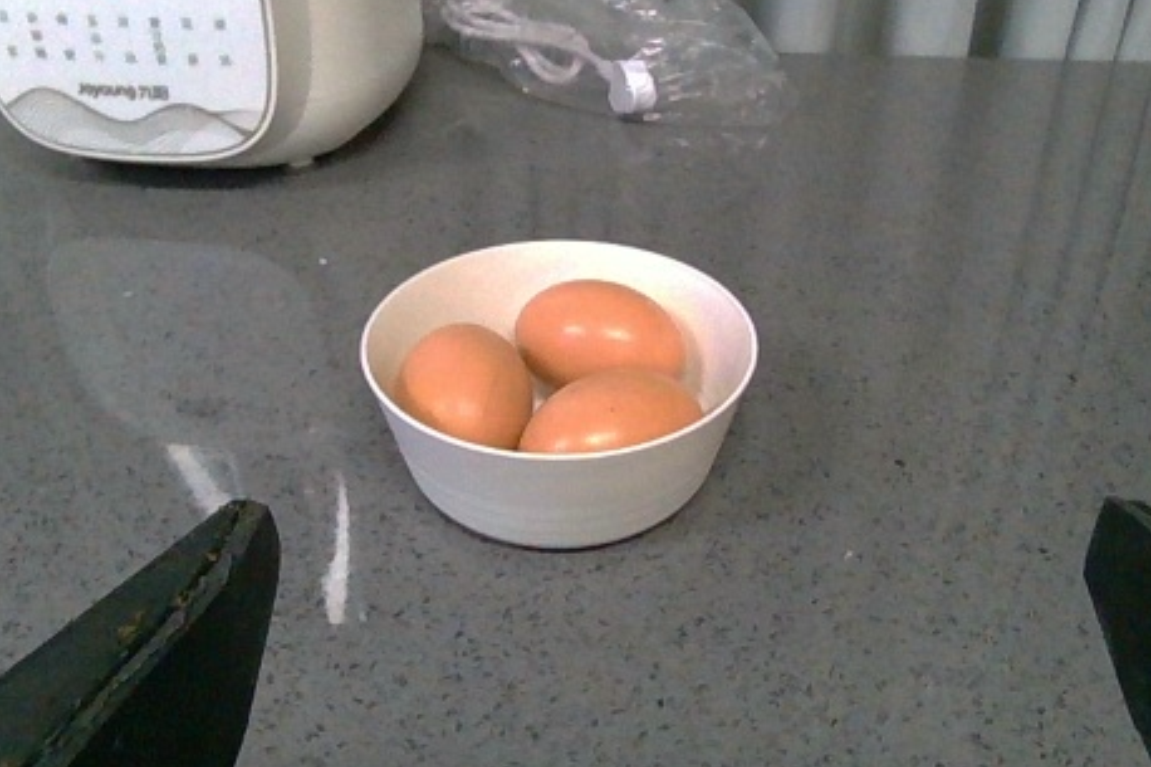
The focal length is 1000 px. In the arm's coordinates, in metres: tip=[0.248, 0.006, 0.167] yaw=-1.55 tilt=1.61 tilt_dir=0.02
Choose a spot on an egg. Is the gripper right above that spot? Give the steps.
Egg: at (621, 406)
Where the gripper would land: below the picture
Offset right in the picture ~ 0.001 m
Offset up in the picture ~ 0.152 m
Picture right, in the arm's axes = (cos(yaw), sin(yaw)) = (cos(-1.55), sin(-1.55)) = (0.021, -1.000)
Picture up, in the arm's axes = (-sin(yaw), cos(yaw)) = (1.000, 0.021)
Move = offset right * picture right + offset up * picture up = 0.001 * (0.021, -1.000) + 0.152 * (1.000, 0.021) = (0.152, 0.002) m
New position = tip + move = (0.248, 0.006) + (0.152, 0.002) = (0.400, 0.008) m
Distance to move = sqrt(0.152**2 + 0.002**2) = 0.152 m
Lined up (within 0.02 m)? 0.152 >= 0.02, so no
